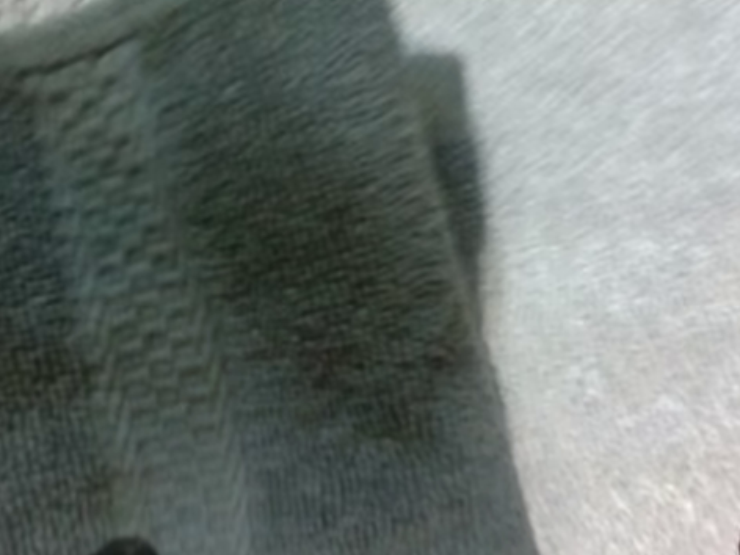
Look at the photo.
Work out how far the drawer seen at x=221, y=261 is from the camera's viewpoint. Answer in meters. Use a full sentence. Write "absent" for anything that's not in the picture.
absent
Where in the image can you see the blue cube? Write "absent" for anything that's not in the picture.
absent
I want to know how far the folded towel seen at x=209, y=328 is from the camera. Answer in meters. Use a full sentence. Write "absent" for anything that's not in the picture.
Along the camera's viewing axis, the folded towel seen at x=209, y=328 is 0.132m out.
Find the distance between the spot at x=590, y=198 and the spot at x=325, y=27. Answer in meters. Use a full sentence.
Going straight from the spot at x=590, y=198 to the spot at x=325, y=27 covers 0.116m.
